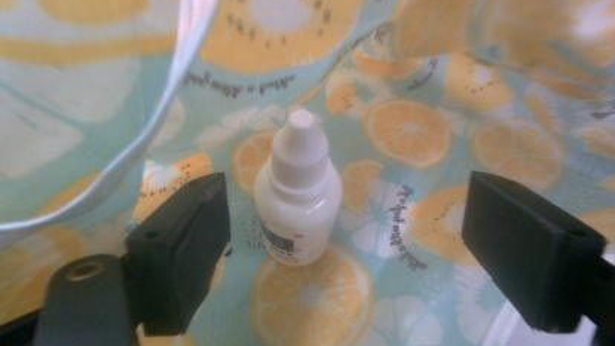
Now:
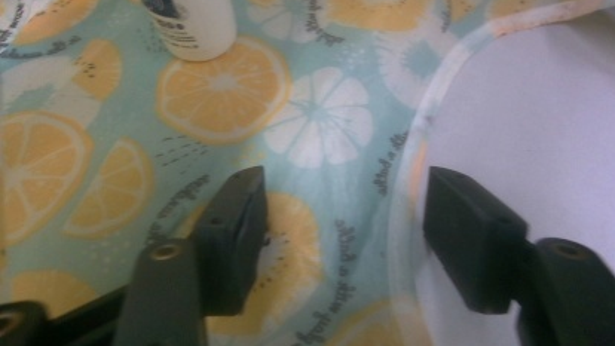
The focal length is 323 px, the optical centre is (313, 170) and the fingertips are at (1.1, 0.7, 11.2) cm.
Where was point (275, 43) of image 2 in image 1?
[361, 256]
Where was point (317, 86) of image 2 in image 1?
[399, 316]
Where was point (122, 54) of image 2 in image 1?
[228, 252]
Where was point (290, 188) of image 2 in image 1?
out of view
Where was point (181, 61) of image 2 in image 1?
[277, 262]
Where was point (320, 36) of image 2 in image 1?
[403, 255]
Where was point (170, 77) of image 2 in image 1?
[265, 278]
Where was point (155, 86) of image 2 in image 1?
[251, 285]
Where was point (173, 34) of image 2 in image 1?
[281, 255]
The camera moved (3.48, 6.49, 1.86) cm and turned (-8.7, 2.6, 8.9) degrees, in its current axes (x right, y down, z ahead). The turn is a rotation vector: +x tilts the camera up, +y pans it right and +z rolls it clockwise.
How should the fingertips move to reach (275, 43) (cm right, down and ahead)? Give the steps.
In image 1: (361, 256)
Lens distortion: small
Corrected for the turn = (361, 256) rotated by (8.7, -2.6, -8.9) degrees = (354, 198)
Shift in y = 198 - 43 = 155 px
Pixels from centre = 198 - 170 = 28 px
Depth = (focal length * move down - pixels from centre * move ahead) / shift = (323 * 6.49 - 28 * 1.86) / 155 = (2096.27 - 52.08) / 155 = 2044.19 / 155 = 13.2 cm
Right of the camera = (x - centre x) * depth / focal length = (275 - 313) * 13.2 / 323 = -1.6 cm
Down from the camera = (y - centre y) * depth / focal length = (43 - 170) * 13.2 / 323 = -5.2 cm
From the fingertips = (right, down, depth) - fingertips = (-1.6, -5.2, 13.2) - (1.1, 0.7, 11.2) = (-2.7, -5.9, 2.0) cm
Between the fingers? no
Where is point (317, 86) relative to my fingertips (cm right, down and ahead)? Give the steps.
In image 1: (399, 316)
Lens distortion: small
Corrected for the turn = (399, 316) rotated by (8.7, -2.6, -8.9) degrees = (396, 246)
Shift in y = 246 - 86 = 160 px
Pixels from centre = 246 - 170 = 76 px
Depth = (focal length * move down - pixels from centre * move ahead) / shift = (323 * 6.49 - 76 * 1.86) / 160 = (2096.27 - 141.36) / 160 = 1954.91 / 160 = 12.2 cm
Right of the camera = (x - centre x) * depth / focal length = (317 - 313) * 12.2 / 323 = 0.2 cm
Down from the camera = (y - centre y) * depth / focal length = (86 - 170) * 12.2 / 323 = -3.2 cm
From the fingertips = (right, down, depth) - fingertips = (0.2, -3.2, 12.2) - (1.1, 0.7, 11.2) = (-0.9, -3.9, 1.0) cm
Between the fingers? no
